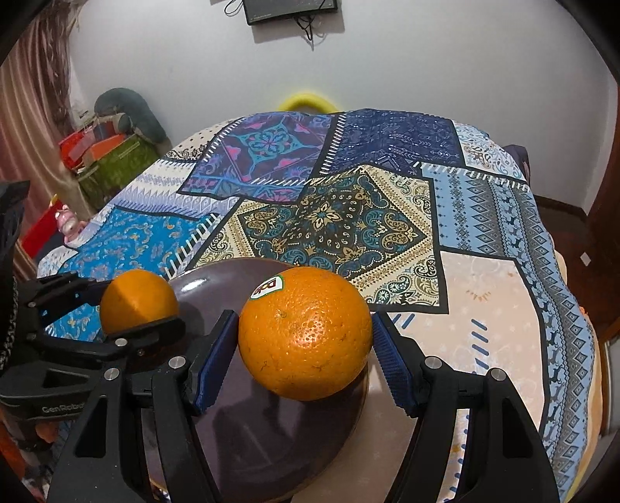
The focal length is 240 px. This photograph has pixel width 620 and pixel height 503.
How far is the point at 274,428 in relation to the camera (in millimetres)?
111

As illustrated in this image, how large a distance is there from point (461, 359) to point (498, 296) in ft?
0.229

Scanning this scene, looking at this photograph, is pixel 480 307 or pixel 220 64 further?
pixel 220 64

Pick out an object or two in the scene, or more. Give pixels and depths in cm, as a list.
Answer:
- Dole sticker [267, 287]: 10.8 cm
- patchwork tablecloth [349, 217]: 23.6 cm
- cushion [131, 110]: 92.5 cm

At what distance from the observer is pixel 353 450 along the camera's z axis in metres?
0.102

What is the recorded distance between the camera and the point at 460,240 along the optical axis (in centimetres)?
20.7

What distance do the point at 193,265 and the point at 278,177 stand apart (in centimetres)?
17.6

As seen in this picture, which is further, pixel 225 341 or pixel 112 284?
pixel 112 284

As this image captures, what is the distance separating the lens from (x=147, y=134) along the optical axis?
3.527ft

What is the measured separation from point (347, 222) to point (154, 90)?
1.503 metres

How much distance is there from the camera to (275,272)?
19.4cm

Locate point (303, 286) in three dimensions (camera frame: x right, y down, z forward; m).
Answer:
(0.000, 0.013, 0.102)

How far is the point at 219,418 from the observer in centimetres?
11.9

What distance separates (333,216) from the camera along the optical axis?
0.234m

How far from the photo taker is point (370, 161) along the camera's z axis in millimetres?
270

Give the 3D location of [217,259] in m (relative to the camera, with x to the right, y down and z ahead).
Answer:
(-0.088, 0.002, 0.237)

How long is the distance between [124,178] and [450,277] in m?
1.521

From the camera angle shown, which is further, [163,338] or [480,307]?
[480,307]
